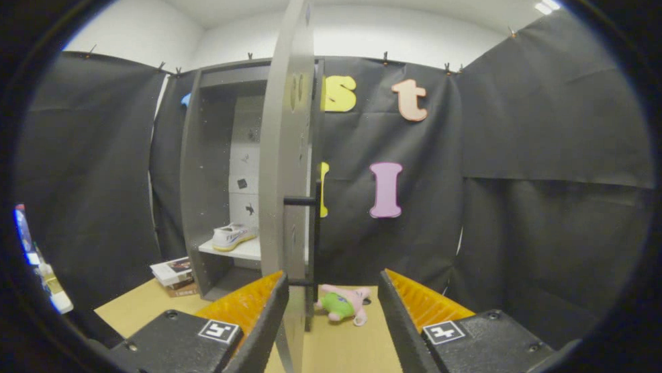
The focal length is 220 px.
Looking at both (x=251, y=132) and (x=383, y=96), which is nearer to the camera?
(x=251, y=132)

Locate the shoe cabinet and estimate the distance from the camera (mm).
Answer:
(211, 173), 565 mm

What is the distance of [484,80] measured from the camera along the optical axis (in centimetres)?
84.9

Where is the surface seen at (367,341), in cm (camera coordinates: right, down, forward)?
(11.0, 52.9, 49.4)

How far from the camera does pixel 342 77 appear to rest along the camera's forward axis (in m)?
0.953

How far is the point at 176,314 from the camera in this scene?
6.5 centimetres

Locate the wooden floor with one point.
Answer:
[338,361]

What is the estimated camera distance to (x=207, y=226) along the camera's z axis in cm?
55.6

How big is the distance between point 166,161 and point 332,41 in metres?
1.203

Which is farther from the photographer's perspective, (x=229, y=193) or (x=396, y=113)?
(x=396, y=113)

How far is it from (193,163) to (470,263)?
130.0 centimetres

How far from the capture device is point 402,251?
0.966m

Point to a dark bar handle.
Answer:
(315,233)

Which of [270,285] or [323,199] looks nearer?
[270,285]

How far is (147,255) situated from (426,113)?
68.25 inches

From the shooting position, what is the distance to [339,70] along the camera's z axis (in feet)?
3.129

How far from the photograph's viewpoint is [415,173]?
95.2 cm

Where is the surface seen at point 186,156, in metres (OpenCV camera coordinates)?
(-0.366, -0.090, 0.468)

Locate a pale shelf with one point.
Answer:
(231,250)

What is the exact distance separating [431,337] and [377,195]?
916 millimetres

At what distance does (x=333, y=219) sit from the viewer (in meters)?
0.969
